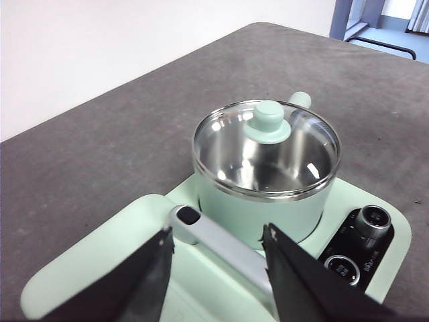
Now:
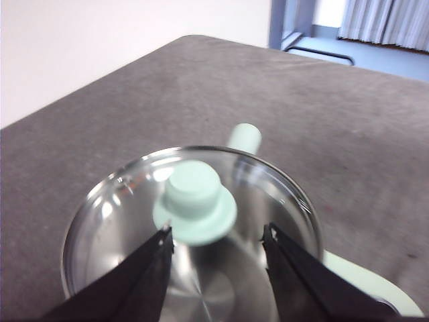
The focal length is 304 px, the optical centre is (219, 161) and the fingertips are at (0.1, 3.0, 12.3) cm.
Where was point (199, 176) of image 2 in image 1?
[274, 107]
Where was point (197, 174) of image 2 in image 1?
[273, 105]
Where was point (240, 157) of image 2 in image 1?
[296, 110]
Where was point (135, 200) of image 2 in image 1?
[231, 128]
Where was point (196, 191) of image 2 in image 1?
[271, 114]
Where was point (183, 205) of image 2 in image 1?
[262, 121]
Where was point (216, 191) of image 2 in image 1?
[281, 117]
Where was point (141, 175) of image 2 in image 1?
[235, 113]
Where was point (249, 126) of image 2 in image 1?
[304, 94]
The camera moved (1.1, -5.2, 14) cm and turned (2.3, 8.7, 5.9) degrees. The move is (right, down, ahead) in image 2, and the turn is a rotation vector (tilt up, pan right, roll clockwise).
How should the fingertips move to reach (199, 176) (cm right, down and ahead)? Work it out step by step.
Match in image 1: (274, 107)
Lens distortion: small
Without the rotation = (274, 107) rotated by (-2.3, -8.7, -5.9) degrees = (222, 117)
Disparity in y = 117 - 176 = -59 px
Pixels from centre = 117 - 161 = -44 px
Depth = (focal length · move down - pixels from centre · move ahead) / disparity = (304 · (-5.2) - (-44) · 14) / (-59) = (-1580.8 - (-616)) / (-59) = -964.8 / (-59) = 16.4 cm
Right of the camera = (x - centre x) · depth / focal length = (199 - 219) · 16.4 / 304 = -1.1 cm
Down from the camera = (y - centre y) · depth / focal length = (176 - 161) · 16.4 / 304 = 0.8 cm
Offset = (right, down, depth) - fingertips = (-1.1, 0.8, 16.4) - (0.1, 3.0, 12.3) = (-1.2, -2.2, 4.1) cm
Between the fingers? no
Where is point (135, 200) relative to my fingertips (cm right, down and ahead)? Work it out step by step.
Match in image 1: (231, 128)
Lens distortion: small
Without the rotation = (231, 128) rotated by (-2.3, -8.7, -5.9) degrees = (182, 141)
Disparity in y = 141 - 200 = -59 px
Pixels from centre = 141 - 161 = -20 px
Depth = (focal length · move down - pixels from centre · move ahead) / disparity = (304 · (-5.2) - (-20) · 14) / (-59) = (-1580.8 - (-280)) / (-59) = -1300.8 / (-59) = 22.0 cm
Right of the camera = (x - centre x) · depth / focal length = (135 - 219) · 22.0 / 304 = -6.1 cm
Down from the camera = (y - centre y) · depth / focal length = (200 - 161) · 22.0 / 304 = 2.8 cm
Offset = (right, down, depth) - fingertips = (-6.1, 2.8, 22.0) - (0.1, 3.0, 12.3) = (-6.2, -0.2, 9.7) cm
Between the fingers? no
